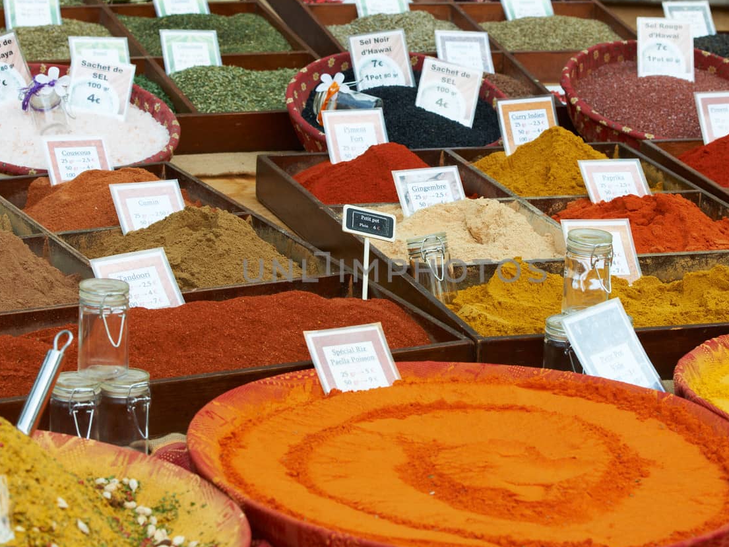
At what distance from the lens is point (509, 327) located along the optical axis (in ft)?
6.95

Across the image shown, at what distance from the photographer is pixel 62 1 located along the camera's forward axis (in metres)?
4.46

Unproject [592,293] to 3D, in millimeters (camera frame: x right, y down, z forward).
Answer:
(373, 34, 1892)

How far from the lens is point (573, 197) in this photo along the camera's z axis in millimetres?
2950

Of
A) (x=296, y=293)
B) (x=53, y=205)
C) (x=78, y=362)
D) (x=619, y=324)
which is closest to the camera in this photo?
(x=78, y=362)

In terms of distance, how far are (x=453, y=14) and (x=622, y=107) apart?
42.9 inches

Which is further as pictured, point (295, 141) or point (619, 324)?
point (295, 141)

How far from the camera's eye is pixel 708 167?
127 inches

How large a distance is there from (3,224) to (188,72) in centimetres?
137

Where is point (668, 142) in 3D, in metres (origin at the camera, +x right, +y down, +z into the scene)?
(0.91, -0.39, 3.44)

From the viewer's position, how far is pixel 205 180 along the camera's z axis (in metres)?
3.40

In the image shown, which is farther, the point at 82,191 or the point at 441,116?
the point at 441,116

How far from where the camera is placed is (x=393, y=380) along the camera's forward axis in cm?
173

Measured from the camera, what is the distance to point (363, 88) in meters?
3.67

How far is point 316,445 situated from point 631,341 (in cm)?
63

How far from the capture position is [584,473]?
1.40 meters

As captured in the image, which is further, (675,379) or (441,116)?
(441,116)

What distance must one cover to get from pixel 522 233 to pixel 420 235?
243 millimetres

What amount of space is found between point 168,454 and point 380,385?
322 mm

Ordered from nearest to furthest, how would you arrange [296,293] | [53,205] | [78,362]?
[78,362]
[296,293]
[53,205]

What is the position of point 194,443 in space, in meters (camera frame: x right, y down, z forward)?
(-0.21, 0.21, 1.44)

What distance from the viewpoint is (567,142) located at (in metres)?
3.17

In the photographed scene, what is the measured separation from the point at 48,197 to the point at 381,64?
134 cm
